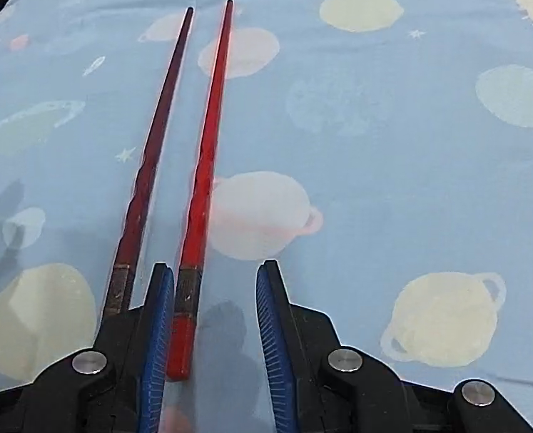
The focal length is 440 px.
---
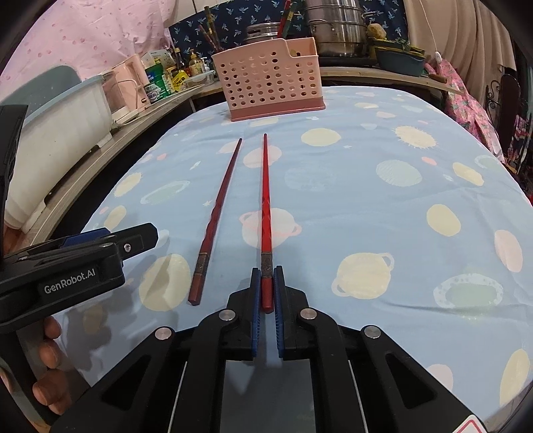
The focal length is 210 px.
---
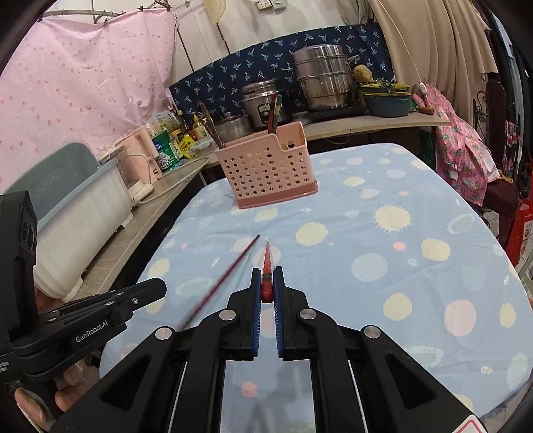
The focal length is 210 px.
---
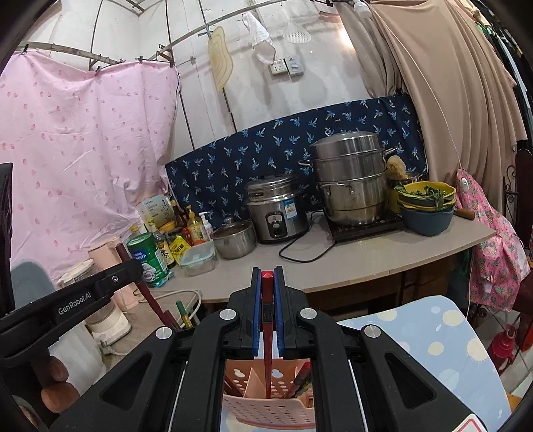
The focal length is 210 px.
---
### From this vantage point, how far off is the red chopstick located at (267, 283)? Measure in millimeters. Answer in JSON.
{"estimate_mm": 111}

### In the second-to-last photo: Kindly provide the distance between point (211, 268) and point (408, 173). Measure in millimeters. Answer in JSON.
{"estimate_mm": 454}

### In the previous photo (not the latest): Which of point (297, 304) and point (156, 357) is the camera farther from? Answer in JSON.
{"estimate": "point (297, 304)"}

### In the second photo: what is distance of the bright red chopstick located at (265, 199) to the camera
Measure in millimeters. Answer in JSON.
{"estimate_mm": 178}

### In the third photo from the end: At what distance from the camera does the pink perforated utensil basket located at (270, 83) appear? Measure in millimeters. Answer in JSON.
{"estimate_mm": 308}

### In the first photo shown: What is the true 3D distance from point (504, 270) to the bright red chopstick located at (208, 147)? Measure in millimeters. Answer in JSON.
{"estimate_mm": 132}

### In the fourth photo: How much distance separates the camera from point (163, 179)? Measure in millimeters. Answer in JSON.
{"estimate_mm": 1100}

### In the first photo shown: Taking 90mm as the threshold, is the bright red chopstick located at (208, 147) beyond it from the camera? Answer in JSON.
{"estimate": true}

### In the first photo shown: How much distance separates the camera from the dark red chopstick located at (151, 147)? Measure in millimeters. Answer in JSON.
{"estimate_mm": 199}

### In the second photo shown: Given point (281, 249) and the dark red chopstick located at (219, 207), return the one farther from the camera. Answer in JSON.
{"estimate": "dark red chopstick located at (219, 207)"}

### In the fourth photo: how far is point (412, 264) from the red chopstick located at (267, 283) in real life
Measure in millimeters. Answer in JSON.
{"estimate_mm": 549}

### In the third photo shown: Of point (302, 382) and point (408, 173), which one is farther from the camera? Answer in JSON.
{"estimate": "point (408, 173)"}

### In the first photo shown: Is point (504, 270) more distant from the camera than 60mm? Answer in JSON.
{"estimate": true}

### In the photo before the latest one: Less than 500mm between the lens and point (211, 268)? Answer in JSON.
{"estimate": true}

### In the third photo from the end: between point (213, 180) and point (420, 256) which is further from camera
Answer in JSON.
{"estimate": "point (213, 180)"}

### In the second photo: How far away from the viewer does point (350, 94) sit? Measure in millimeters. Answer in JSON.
{"estimate_mm": 388}

